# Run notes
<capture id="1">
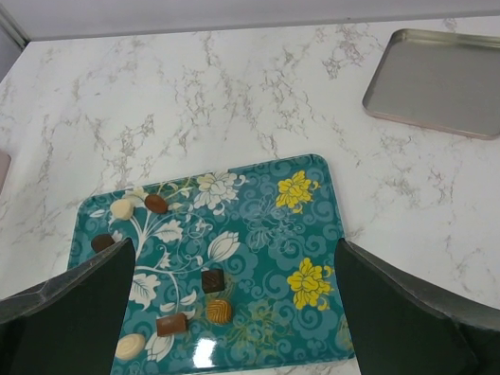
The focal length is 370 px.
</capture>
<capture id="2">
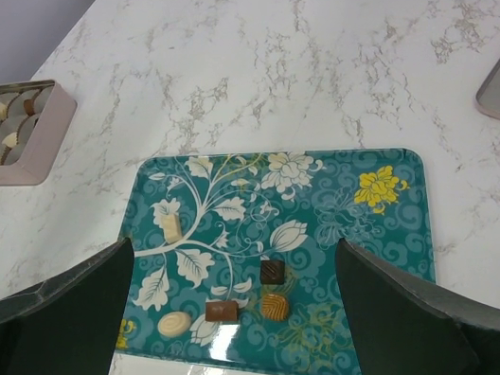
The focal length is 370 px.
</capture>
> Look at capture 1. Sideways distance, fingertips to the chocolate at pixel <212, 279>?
0.027 m to the left
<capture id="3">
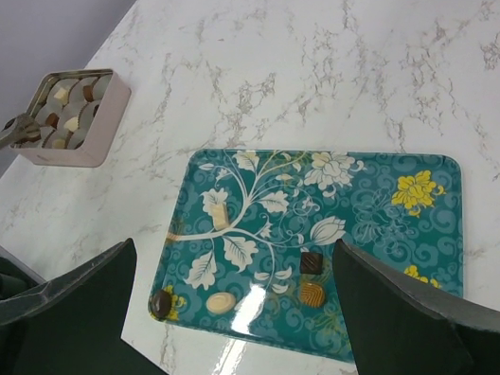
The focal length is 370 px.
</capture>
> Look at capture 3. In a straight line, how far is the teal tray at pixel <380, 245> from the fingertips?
0.353 m
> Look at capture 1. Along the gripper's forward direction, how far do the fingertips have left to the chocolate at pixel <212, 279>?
0.137 m
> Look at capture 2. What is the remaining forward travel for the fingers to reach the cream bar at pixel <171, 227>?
0.199 m
